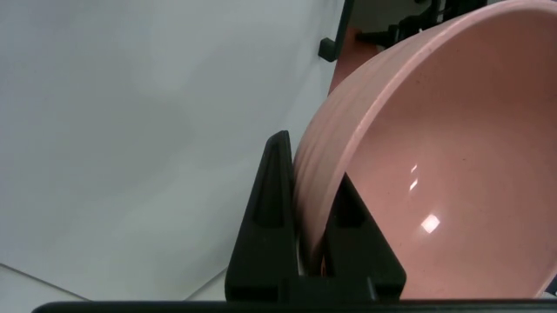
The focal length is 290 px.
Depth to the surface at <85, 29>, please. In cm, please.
Approx. 16.1cm
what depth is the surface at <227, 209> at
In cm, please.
Approx. 42.4cm
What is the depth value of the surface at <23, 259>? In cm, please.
Approx. 23.5cm
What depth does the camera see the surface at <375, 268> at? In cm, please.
Approx. 6.7cm
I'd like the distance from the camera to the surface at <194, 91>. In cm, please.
Approx. 24.4cm
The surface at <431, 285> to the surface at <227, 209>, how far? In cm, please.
Approx. 31.6cm
